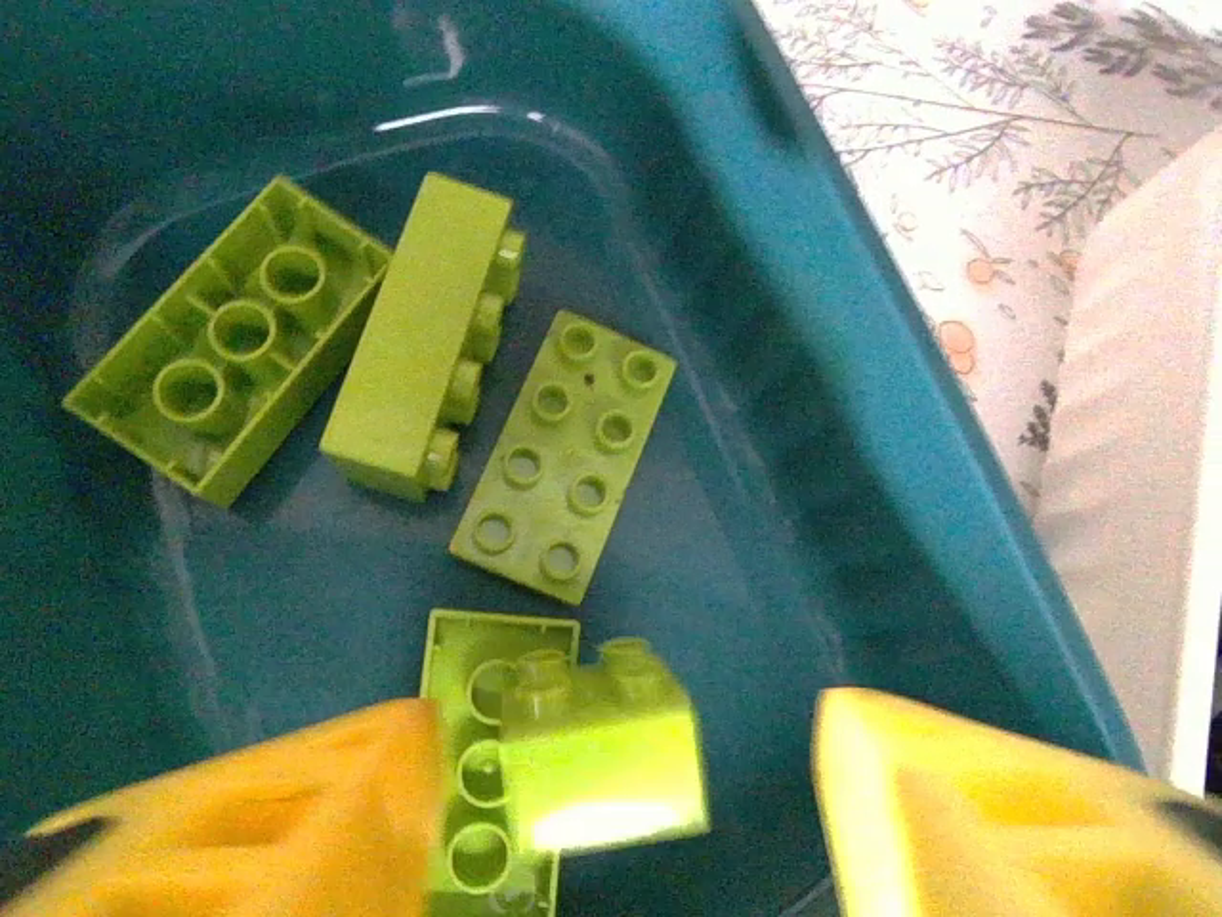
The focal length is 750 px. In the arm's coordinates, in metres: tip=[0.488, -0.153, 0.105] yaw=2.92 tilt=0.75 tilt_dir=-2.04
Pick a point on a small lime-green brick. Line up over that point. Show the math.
Small lime-green brick: pixel (602, 765)
Spot straight below the gripper: (609, 723)
Offset right in the picture ≈ -0.001 m
Offset up in the picture ≈ -0.006 m
Picture right, in the arm's axes = (cos(yaw), sin(yaw)) = (cos(2.92), sin(2.92)) = (-0.976, 0.220)
Picture up, in the arm's axes = (-sin(yaw), cos(yaw)) = (-0.220, -0.976)
Move = offset right * picture right + offset up * picture up = -0.001 * (-0.976, 0.220) + (-0.006) * (-0.220, -0.976) = (0.002, 0.006) m
Goal = tip + move = (0.488, -0.153) + (0.002, 0.006) = (0.490, -0.147) m
Distance to move = sqrt(0.002^2 + 0.006^2) = 0.006 m
Lined up before moving (within 0.02 m)? 0.006 < 0.02, so yes
